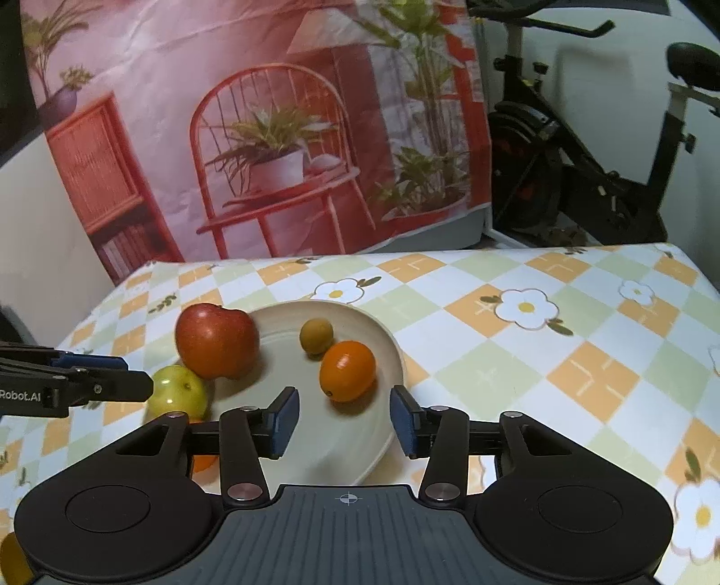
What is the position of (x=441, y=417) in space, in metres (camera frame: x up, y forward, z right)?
(-0.031, 0.095, 0.029)

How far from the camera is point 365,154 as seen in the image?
869 millimetres

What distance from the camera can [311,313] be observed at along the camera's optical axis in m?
0.283

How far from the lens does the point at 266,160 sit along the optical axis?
2.539 ft

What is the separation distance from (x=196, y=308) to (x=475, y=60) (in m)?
1.134

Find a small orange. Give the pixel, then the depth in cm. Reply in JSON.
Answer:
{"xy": [348, 370], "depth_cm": 20.8}

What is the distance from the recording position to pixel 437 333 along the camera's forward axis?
0.260m

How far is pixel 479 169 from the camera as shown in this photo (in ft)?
3.350

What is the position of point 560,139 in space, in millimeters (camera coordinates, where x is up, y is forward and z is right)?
(559, 800, 690)

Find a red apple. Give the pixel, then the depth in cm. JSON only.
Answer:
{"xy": [216, 340], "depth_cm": 23.2}

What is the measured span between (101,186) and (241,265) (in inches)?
20.90

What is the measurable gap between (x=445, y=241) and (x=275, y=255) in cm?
59.8

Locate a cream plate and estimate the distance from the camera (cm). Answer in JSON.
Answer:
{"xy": [279, 342], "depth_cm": 28.4}

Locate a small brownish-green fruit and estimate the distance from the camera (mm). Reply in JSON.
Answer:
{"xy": [316, 335], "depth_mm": 255}

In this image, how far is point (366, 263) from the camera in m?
0.379

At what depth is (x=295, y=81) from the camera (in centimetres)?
68.9

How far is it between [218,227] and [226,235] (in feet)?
0.104

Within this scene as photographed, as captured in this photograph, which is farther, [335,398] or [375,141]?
[375,141]

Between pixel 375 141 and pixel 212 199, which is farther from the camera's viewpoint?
pixel 375 141

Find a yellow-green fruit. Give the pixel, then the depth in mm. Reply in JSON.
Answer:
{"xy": [178, 392], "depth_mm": 208}

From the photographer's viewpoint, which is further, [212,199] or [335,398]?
[212,199]

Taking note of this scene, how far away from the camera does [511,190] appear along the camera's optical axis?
3.512 ft
